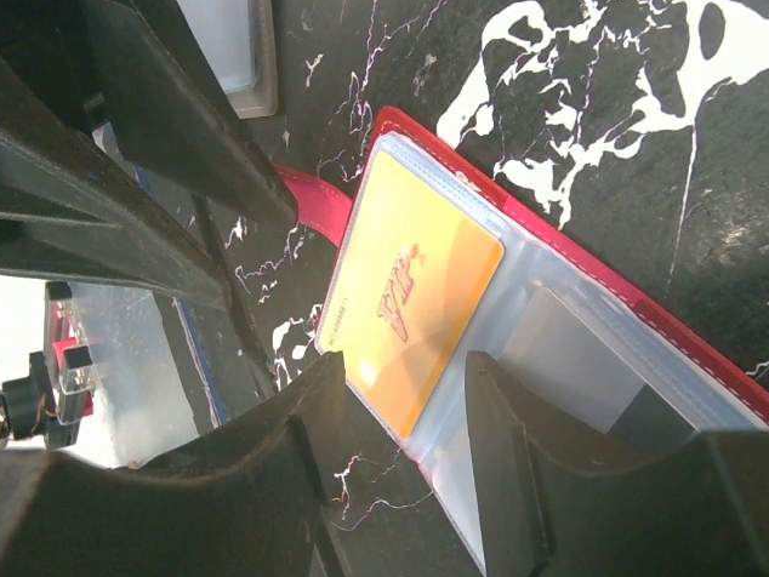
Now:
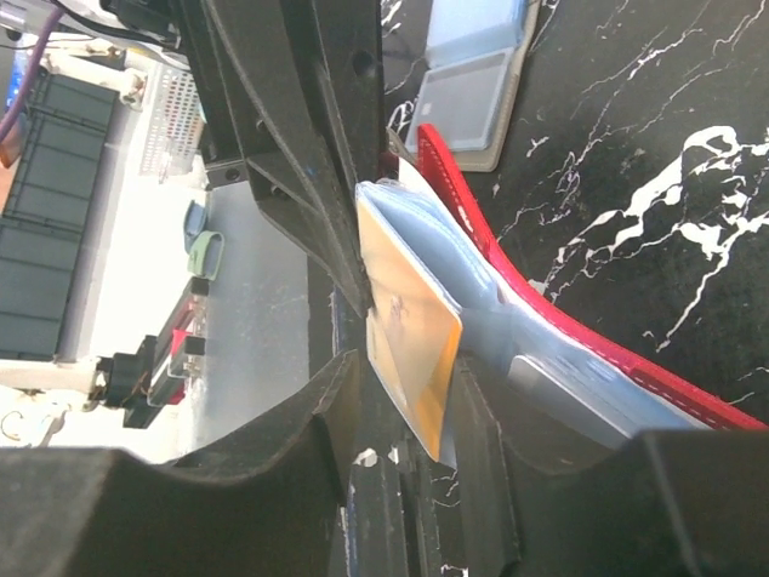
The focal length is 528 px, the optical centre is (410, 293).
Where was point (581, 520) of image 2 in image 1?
on the gripper
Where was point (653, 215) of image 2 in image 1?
[466, 153]
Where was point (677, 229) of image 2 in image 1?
[500, 171]
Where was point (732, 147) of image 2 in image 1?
[542, 34]
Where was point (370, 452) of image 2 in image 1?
hidden
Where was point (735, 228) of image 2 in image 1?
[571, 162]
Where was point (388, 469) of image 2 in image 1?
hidden
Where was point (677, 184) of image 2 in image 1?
[486, 103]
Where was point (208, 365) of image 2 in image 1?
[99, 374]
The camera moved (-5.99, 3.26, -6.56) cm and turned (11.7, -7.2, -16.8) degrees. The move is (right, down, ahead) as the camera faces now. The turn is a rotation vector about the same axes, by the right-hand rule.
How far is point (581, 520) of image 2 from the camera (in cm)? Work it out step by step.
Same point in image 1: it moves with the camera, so can't triangulate
Depth ≈ 4.8 cm
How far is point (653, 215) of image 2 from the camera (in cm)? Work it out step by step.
Same point in image 1: (466, 153)
Lens distortion: small
Corrected for the turn = (466, 153) rotated by (-11.7, 7.2, 16.8) degrees = (554, 292)
Parallax in x = 554 - 653 = -99 px
Pixels from centre = 554 - 410 = 144 px
Depth = (focal length · move right - pixels from centre · move ahead) / parallax = (528 · (-5.99) - 144 · (-6.56)) / (-99) = (-3162.72 - (-944.64)) / (-99) = -2218.08 / (-99) = 22.4 cm
